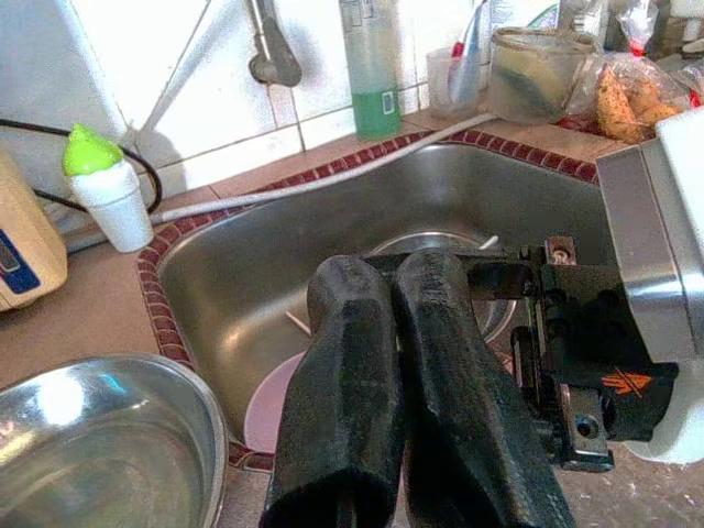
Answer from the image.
How far away does the spot at pixel column 227, row 61 sit from the point where this was shot (inches)? Roughly is fine.
19
Identify whichever of the spot at pixel column 180, row 211 and the spot at pixel column 425, row 184 lies farther from the camera.
spot at pixel column 425, row 184
i need the depth for the spot at pixel column 19, row 395
Report lengths in inches. Roughly is fine.
10
please estimate depth for the spot at pixel column 172, row 466
Report lengths in inches. Roughly is fine.
9
Tell me the distance from the viewpoint to the spot at pixel column 608, row 87. Report lengths in inches. Roughly is fine.
19
